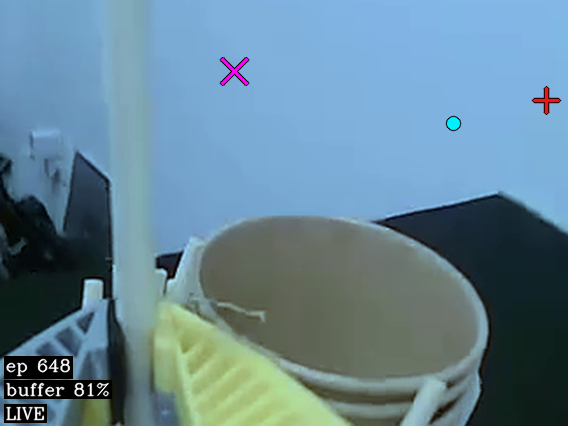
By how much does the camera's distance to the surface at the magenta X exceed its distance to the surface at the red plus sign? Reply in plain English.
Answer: The surface at the magenta X is more remote from the camera than the surface at the red plus sign by 26.6 cm.
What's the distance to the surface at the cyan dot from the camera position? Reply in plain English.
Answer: The surface at the cyan dot appears at a camera distance of 74.7 cm.
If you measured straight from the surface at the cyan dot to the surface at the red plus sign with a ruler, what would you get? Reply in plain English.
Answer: From the surface at the cyan dot to the surface at the red plus sign it is 8.9 cm.
